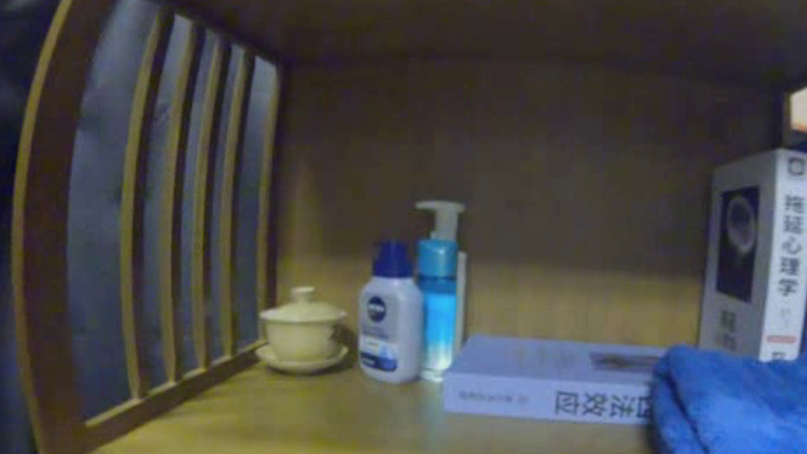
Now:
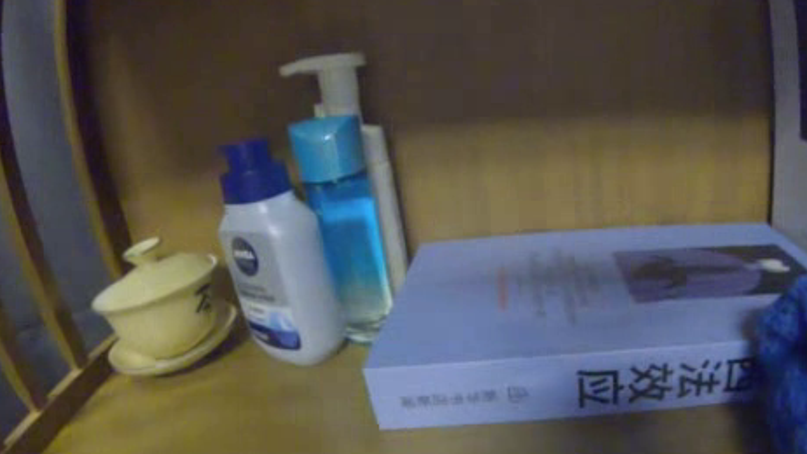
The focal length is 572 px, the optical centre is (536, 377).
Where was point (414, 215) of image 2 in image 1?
[472, 316]
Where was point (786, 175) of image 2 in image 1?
[707, 318]
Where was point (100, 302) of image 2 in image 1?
[267, 314]
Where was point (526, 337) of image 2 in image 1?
[531, 373]
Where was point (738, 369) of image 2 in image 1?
[644, 403]
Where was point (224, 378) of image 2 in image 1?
[335, 381]
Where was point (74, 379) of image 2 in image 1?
[229, 359]
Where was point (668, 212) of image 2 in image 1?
[630, 335]
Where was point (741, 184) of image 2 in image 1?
[679, 324]
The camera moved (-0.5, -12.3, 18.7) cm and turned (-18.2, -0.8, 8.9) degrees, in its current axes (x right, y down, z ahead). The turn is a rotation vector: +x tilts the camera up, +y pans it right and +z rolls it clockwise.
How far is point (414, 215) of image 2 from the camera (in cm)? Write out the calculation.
Match in image 1: (472, 316)
Lens distortion: too large to triangulate
Depth by eye ≈ 35.7 cm
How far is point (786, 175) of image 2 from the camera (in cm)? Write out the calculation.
Match in image 1: (707, 318)
Lens distortion: too large to triangulate
Depth by eye ≈ 32.8 cm
